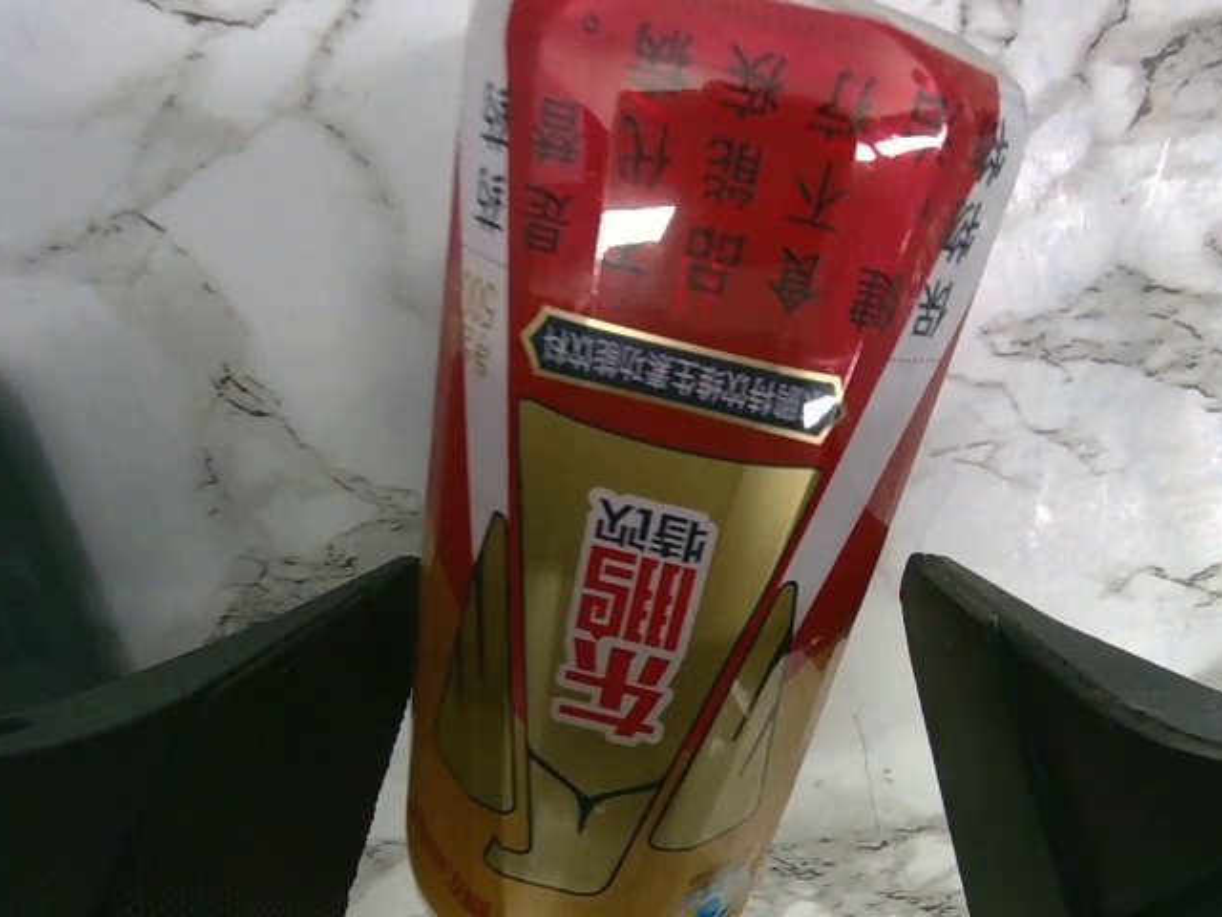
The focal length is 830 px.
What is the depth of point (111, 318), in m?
0.165
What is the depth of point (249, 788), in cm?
9.1
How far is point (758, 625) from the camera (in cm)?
10.6
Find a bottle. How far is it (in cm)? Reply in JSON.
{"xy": [739, 157], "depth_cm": 8.5}
